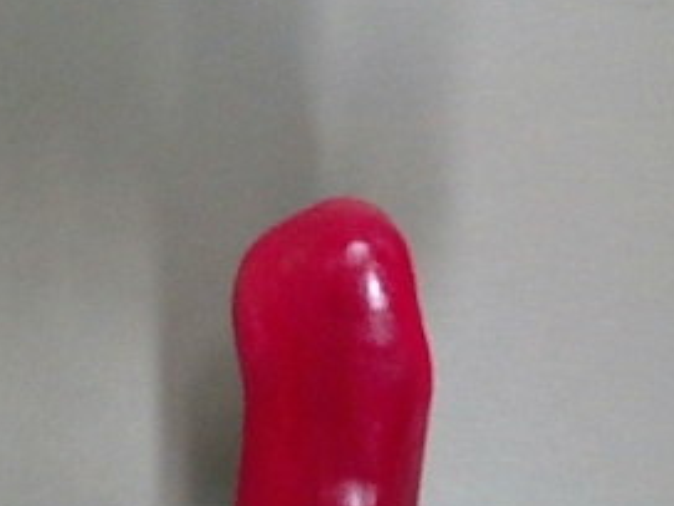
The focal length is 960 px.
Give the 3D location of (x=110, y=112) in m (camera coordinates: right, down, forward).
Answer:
(-0.050, -0.031, 0.217)

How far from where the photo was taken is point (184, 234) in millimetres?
220

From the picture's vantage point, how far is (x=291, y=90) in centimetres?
21.9

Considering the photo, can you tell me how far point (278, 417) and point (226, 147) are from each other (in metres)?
0.102

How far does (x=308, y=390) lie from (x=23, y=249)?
4.47 inches

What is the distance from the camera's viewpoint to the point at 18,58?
0.215 meters

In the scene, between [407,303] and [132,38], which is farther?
[132,38]

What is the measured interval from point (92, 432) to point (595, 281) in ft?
0.406

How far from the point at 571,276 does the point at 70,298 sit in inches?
4.60

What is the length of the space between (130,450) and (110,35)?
9.4 centimetres

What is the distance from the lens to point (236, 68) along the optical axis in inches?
8.58

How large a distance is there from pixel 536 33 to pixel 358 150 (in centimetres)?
5.0

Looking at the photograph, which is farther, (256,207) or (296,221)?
(256,207)

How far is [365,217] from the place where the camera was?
0.133m

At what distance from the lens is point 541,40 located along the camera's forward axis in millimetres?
222

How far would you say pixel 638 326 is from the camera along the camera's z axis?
0.231 meters

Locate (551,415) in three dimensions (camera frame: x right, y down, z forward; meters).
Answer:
(0.052, 0.040, 0.231)

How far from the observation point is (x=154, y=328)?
22.2 cm

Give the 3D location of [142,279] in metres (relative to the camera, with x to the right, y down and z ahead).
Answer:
(-0.044, 0.006, 0.221)

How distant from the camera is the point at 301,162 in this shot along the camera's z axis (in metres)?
0.221

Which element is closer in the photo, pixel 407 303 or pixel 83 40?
pixel 407 303
